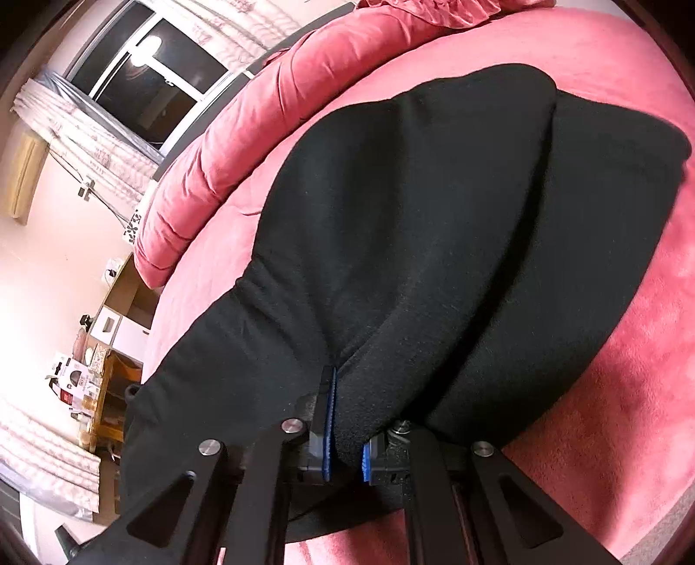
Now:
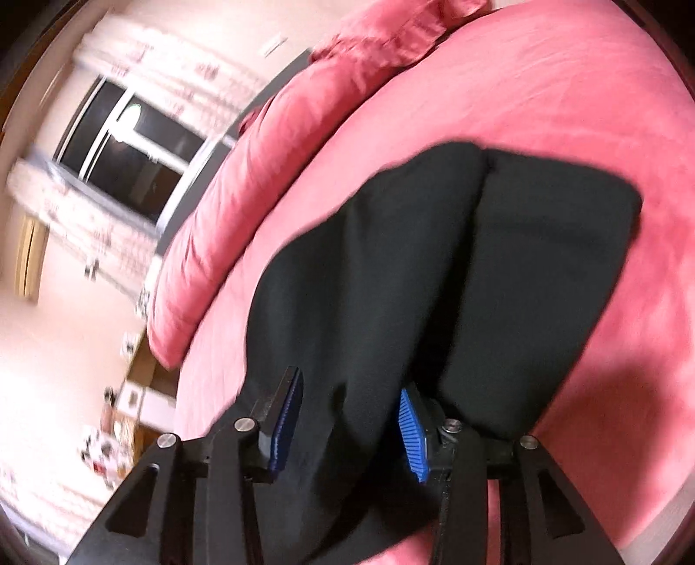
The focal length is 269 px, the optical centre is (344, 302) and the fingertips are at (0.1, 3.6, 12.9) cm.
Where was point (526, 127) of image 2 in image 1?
[582, 88]
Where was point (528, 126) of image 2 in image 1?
[584, 88]
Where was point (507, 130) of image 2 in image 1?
[565, 86]
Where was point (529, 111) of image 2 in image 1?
[584, 80]
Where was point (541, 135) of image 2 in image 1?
[596, 97]
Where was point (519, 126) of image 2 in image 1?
[575, 87]
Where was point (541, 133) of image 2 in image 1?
[598, 95]
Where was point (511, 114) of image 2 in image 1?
[567, 78]
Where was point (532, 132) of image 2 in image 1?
[589, 93]
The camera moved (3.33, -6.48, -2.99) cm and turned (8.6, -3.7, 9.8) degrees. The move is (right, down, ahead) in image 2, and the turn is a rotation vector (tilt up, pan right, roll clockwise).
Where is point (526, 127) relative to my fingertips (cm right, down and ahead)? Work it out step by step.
In image 1: (582, 88)
Lens distortion: too large to triangulate
Depth by eye ≈ 14.9 cm
Right of the camera ≈ 15.3 cm
Down from the camera ≈ -14.7 cm
From the fingertips = (right, down, depth) - fingertips = (15.3, -14.7, 14.9) - (0.1, 3.6, 12.9) = (15.2, -18.3, 2.0) cm
Would the fingertips close on that exact spot? no
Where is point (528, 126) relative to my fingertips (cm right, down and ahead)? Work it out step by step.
In image 1: (584, 88)
Lens distortion: too large to triangulate
Depth by eye ≈ 14.7 cm
Right of the camera ≈ 15.4 cm
Down from the camera ≈ -14.7 cm
From the fingertips = (right, down, depth) - fingertips = (15.4, -14.7, 14.7) - (0.1, 3.6, 12.9) = (15.3, -18.3, 1.8) cm
Would the fingertips close on that exact spot? no
